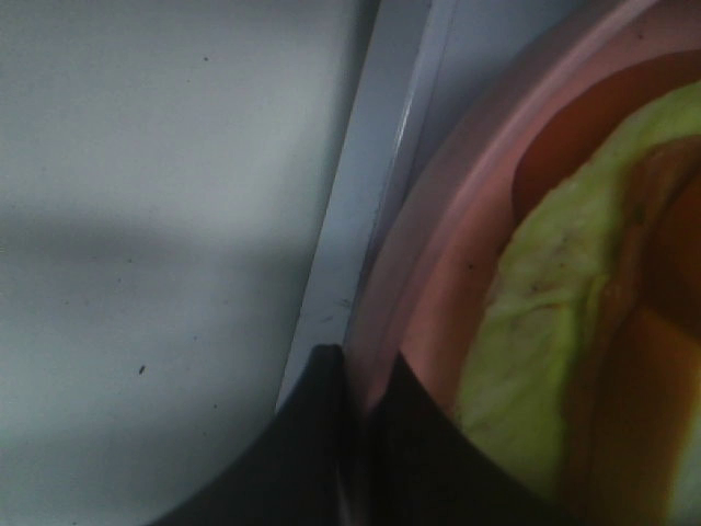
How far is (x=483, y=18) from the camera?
16.1 centimetres

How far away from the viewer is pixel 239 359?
194 mm

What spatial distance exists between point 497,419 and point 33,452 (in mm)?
138

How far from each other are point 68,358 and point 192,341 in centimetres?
3.7

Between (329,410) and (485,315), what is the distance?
43mm

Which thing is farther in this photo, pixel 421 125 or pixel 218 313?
pixel 218 313

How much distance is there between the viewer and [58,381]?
16.5 cm

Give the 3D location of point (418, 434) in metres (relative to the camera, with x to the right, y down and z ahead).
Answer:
(0.010, 0.028, 0.081)

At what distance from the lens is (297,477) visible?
0.227 ft

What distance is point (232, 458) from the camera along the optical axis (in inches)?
7.80

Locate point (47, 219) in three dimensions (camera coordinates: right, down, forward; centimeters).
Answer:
(-8.5, -0.6, 15.6)

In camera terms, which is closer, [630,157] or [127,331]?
[630,157]

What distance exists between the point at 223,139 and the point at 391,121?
5.6 centimetres

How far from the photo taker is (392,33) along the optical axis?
164 millimetres

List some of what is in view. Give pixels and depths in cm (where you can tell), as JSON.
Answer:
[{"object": "sandwich", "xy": [537, 329], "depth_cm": 11.5}, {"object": "pink plate", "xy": [439, 252]}]

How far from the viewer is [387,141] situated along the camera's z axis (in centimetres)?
15.6

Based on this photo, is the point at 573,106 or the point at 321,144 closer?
the point at 573,106

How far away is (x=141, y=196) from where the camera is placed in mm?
167
